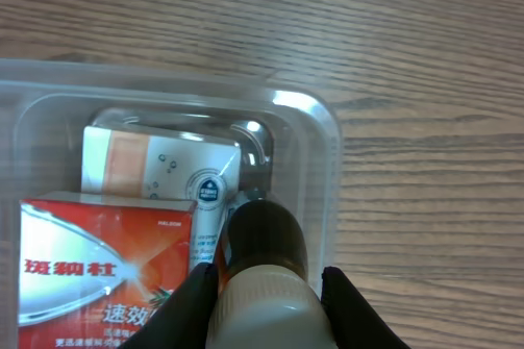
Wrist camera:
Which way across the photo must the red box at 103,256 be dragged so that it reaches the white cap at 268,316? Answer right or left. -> right
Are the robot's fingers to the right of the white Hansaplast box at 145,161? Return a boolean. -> true
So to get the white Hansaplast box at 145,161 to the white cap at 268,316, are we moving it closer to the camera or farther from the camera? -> closer
